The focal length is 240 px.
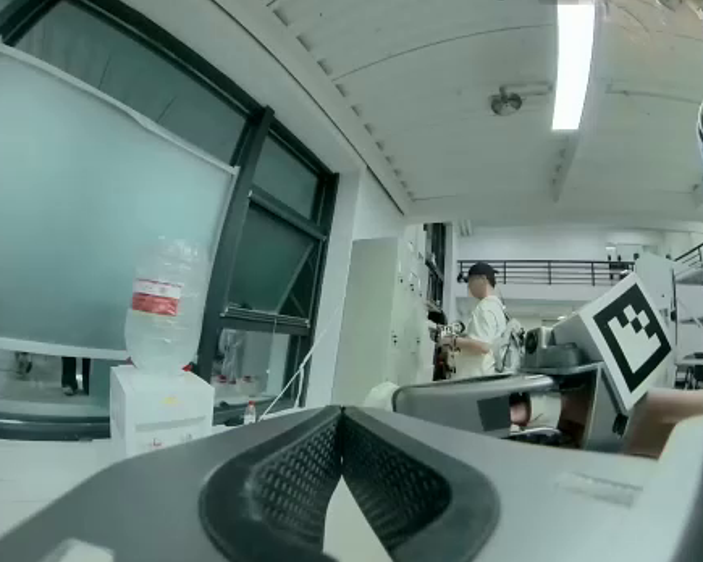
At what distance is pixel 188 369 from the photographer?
2.334 ft

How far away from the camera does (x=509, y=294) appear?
247.88 inches

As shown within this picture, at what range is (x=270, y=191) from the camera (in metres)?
1.78

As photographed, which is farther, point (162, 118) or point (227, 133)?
point (227, 133)

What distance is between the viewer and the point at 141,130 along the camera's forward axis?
895mm

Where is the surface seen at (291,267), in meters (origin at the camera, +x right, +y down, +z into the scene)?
(-0.497, -0.117, 1.996)

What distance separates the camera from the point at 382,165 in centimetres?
242.1

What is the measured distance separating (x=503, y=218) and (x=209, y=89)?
3.17 metres

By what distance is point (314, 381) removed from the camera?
1.85 metres

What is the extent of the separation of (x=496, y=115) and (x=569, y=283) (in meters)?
6.32

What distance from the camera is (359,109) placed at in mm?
1847

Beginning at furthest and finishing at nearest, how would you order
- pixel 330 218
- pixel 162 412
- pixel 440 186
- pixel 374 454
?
pixel 440 186, pixel 330 218, pixel 162 412, pixel 374 454

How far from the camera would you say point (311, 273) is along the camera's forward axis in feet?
6.84

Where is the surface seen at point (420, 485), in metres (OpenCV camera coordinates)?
(0.022, 0.061, 0.059)

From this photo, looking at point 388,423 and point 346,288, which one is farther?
point 346,288

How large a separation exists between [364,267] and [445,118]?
1.46 m

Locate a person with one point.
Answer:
(482, 320)

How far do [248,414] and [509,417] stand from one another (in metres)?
1.44
